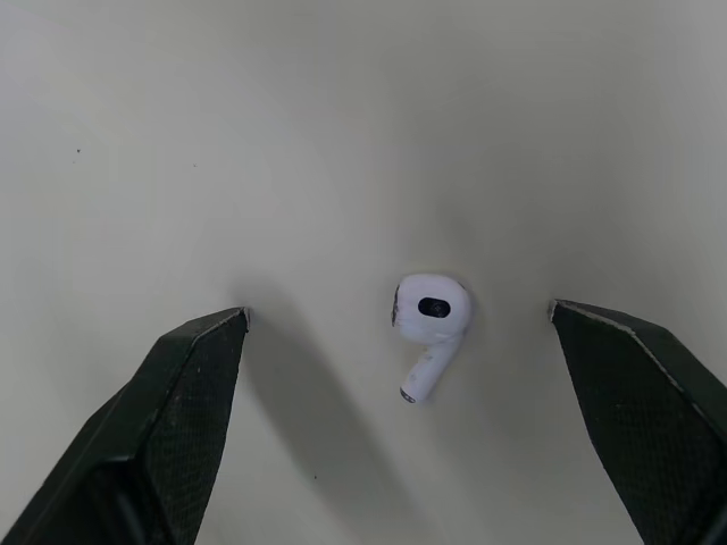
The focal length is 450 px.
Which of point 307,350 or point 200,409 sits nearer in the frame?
point 200,409

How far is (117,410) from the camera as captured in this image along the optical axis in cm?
6.1

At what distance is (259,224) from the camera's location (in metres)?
0.097

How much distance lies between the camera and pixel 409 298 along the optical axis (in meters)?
0.092

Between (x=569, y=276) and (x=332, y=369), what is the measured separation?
0.057m

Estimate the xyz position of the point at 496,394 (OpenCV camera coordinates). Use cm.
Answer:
(3.1, 2.8, 10.3)

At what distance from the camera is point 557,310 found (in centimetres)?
9.0

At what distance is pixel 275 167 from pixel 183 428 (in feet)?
0.175

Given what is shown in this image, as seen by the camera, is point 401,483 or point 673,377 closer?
point 673,377

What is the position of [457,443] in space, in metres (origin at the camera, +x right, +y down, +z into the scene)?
(0.023, 0.041, 0.108)

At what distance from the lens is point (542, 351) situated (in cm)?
10.0

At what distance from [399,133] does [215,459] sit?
0.235 feet

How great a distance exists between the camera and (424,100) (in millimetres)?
87

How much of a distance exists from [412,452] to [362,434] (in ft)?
0.044

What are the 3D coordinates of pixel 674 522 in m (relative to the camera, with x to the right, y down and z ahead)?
(0.045, 0.037, 0.064)

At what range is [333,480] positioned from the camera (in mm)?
112

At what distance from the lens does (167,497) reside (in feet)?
0.202

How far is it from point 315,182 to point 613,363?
6.6cm

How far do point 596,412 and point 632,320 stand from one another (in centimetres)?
1.9

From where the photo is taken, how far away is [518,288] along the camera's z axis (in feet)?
0.318

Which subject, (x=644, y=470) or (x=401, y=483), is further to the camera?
(x=401, y=483)
